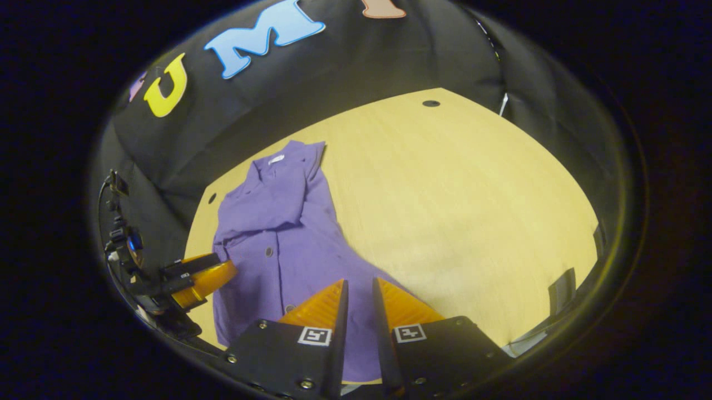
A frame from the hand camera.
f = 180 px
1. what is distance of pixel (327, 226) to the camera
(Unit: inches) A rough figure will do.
9 in
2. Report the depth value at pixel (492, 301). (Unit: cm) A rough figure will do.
13 cm
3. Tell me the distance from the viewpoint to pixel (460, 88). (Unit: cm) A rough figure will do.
45 cm
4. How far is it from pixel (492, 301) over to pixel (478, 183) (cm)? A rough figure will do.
19 cm
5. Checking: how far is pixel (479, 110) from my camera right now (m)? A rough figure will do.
0.34 m
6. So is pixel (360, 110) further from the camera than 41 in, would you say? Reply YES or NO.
NO
